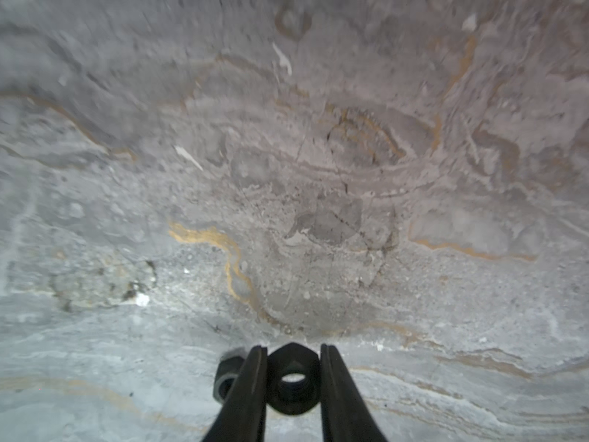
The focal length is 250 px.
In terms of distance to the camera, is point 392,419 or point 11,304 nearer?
point 11,304

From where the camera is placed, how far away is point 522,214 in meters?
0.120

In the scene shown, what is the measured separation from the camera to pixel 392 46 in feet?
0.340

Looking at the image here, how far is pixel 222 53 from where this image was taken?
101 mm

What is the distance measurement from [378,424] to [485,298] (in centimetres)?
8.6

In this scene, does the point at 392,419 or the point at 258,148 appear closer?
the point at 258,148

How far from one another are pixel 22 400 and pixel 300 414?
141mm

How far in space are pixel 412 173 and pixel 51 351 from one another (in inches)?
7.39

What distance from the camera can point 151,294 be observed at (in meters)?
0.117

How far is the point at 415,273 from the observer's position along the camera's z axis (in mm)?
123

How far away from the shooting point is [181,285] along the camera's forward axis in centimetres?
11.7

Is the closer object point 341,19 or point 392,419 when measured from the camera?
point 341,19

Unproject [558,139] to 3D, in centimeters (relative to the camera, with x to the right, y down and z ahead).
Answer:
(12.5, -3.6, 11.5)

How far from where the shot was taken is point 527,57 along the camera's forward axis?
0.107 m

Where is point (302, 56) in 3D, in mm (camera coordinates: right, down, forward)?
(3, -64, 102)

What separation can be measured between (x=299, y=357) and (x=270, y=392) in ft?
0.048

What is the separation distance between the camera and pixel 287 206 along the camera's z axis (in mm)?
113
